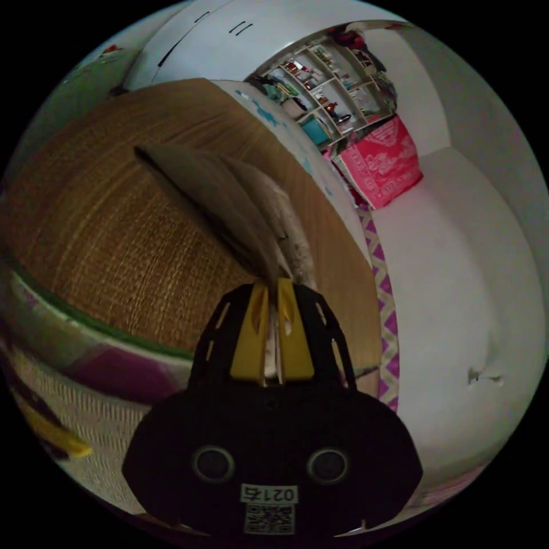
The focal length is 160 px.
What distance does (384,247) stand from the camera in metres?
1.527

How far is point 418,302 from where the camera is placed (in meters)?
1.138

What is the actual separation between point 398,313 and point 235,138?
1.702m

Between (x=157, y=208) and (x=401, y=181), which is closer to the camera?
(x=157, y=208)

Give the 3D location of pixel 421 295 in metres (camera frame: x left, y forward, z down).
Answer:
(-1.332, 1.141, 0.155)

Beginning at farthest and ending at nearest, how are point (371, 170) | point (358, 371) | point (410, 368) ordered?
point (371, 170)
point (410, 368)
point (358, 371)

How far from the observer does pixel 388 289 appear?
1.375 meters

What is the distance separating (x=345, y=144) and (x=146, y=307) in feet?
6.750

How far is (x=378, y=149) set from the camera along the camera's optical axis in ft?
3.905

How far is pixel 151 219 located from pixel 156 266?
7.2 cm

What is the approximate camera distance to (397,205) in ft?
5.002

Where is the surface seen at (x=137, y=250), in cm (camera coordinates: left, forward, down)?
(17.9, 16.1, -3.6)

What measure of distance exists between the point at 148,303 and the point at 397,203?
2340mm

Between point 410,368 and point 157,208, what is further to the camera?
point 410,368

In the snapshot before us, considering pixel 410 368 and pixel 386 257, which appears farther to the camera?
pixel 386 257

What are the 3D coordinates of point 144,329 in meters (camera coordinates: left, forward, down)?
(0.157, 0.149, 0.059)

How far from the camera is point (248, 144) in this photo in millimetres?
429

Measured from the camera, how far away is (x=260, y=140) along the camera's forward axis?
1.623 feet

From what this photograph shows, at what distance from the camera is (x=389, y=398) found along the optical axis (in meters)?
0.979

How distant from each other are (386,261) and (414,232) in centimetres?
47.3

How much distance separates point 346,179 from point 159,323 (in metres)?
2.083

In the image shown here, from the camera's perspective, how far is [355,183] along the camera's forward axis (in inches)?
60.88

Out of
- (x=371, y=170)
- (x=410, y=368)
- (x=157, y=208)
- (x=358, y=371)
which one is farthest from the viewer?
(x=371, y=170)
